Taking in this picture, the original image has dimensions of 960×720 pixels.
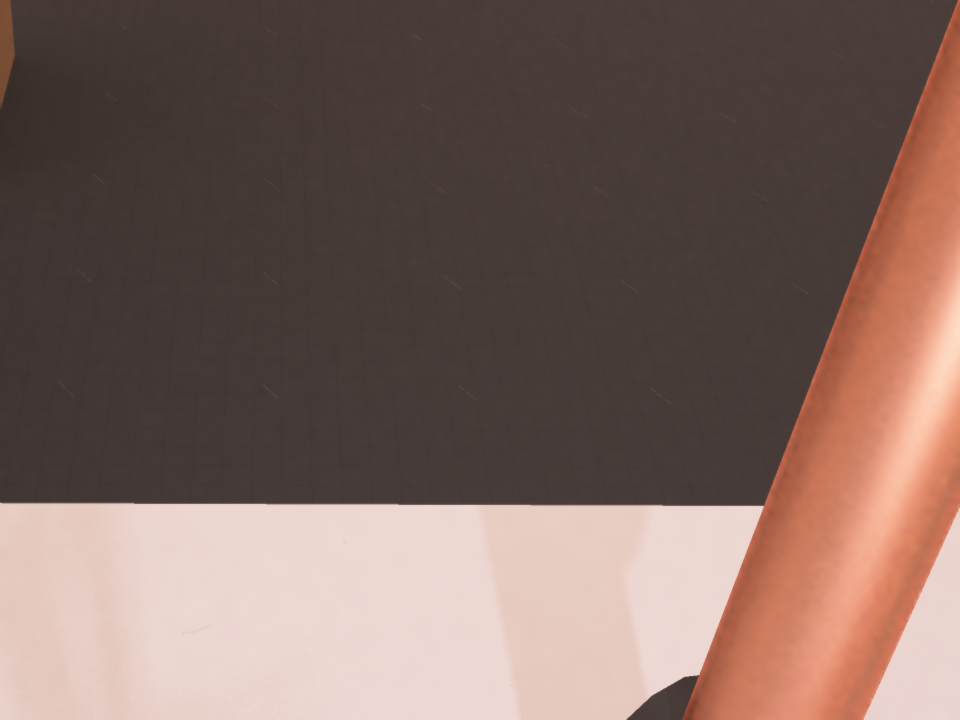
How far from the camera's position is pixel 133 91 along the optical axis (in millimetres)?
2582

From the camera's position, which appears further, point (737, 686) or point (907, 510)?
point (737, 686)

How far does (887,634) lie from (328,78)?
2.312 meters

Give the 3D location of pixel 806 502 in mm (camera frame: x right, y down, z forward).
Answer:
(81, 35, 426)

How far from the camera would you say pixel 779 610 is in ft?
1.441

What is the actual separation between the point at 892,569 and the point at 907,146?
0.345 ft

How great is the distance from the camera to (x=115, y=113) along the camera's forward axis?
2.525 meters

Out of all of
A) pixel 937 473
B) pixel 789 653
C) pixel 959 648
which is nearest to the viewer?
pixel 937 473

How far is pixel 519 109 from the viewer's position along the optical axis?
2.646 m

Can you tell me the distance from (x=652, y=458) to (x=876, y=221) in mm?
1602

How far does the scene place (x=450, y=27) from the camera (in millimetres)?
2851

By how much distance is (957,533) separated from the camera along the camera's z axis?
817 millimetres

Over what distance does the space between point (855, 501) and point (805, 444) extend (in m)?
0.019

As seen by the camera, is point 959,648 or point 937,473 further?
point 959,648

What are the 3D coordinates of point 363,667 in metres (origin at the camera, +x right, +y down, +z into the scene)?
(-0.048, 0.127, 0.715)

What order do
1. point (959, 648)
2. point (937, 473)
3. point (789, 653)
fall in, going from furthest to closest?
point (959, 648)
point (789, 653)
point (937, 473)

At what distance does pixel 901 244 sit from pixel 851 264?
202.7cm

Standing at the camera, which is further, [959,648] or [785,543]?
[959,648]

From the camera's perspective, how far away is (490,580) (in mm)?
763

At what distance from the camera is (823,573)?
0.428 meters

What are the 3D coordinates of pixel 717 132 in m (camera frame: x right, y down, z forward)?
(0.364, -0.348, 2.643)

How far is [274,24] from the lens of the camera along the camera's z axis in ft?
9.194

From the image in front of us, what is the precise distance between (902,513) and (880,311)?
5.2cm
